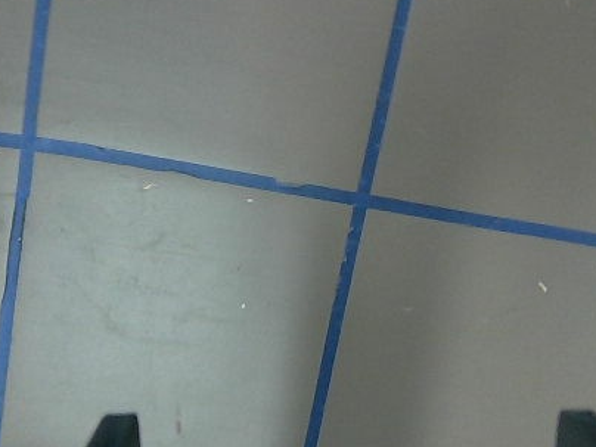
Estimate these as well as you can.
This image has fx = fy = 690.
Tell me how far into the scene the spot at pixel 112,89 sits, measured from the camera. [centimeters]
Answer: That's 48.2 cm.
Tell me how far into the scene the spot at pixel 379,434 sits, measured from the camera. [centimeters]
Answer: That's 52.6 cm.
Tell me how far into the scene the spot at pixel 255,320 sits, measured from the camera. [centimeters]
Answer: That's 51.0 cm.
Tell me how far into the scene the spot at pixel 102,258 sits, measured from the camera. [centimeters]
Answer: That's 49.9 cm.
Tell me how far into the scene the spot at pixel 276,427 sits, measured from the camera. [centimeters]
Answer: That's 52.3 cm.
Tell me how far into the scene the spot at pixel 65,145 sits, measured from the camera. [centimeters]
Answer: That's 48.6 cm.
